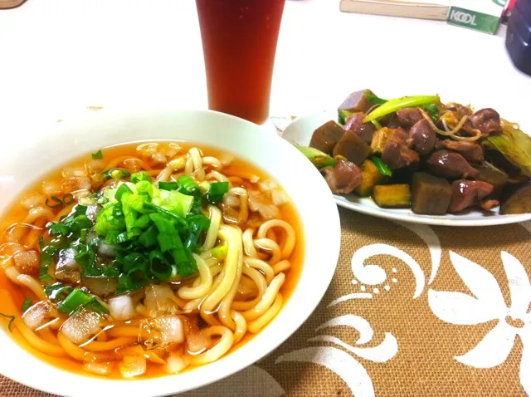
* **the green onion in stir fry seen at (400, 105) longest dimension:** 5.0 cm
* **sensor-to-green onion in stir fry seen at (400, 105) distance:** 37.7 cm
